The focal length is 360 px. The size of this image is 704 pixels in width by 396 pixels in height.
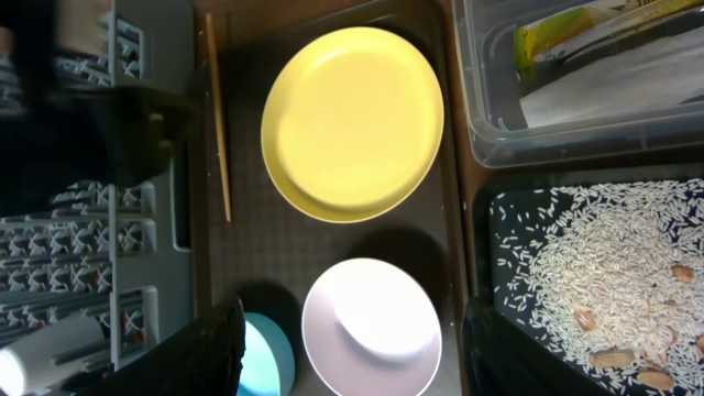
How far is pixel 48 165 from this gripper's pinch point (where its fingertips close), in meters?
0.231

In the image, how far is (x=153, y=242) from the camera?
377mm

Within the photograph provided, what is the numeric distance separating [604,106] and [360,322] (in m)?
0.262

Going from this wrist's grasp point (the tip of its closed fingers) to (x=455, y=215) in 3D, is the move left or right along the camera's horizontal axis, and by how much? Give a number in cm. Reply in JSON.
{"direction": "right", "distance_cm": 9.2}

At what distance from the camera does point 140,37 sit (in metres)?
0.386

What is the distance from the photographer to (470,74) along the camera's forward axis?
308 mm

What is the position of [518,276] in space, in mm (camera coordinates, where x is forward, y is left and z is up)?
(288, -138, -65)

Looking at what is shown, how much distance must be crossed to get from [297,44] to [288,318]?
29.1 centimetres

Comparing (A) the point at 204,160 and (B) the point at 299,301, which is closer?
(B) the point at 299,301

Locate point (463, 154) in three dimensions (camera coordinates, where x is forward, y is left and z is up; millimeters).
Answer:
(308, -99, 36)

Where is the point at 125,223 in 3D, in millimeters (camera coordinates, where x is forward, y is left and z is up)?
(354, 223, -28)

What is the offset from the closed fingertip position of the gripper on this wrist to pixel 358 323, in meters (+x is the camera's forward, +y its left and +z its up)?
(0.238, -0.009, -0.084)

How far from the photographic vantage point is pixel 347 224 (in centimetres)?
35.0

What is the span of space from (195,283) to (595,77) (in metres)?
0.430

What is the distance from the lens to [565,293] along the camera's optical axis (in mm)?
273

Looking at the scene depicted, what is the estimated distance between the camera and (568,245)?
27.5cm

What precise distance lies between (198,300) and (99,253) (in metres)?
0.183

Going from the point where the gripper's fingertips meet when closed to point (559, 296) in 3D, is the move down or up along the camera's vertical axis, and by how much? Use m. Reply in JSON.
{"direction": "down", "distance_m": 0.043}

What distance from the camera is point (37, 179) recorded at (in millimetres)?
217

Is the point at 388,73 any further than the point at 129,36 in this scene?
No

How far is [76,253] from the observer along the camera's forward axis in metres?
0.493

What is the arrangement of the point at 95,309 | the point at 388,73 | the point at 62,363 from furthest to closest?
the point at 95,309, the point at 62,363, the point at 388,73

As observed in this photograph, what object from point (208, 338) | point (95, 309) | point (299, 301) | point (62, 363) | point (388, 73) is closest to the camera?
point (208, 338)

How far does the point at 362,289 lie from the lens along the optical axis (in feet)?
1.074

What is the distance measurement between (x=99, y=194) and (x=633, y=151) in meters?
0.590

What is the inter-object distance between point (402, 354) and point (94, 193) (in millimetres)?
456

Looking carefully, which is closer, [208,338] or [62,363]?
[208,338]
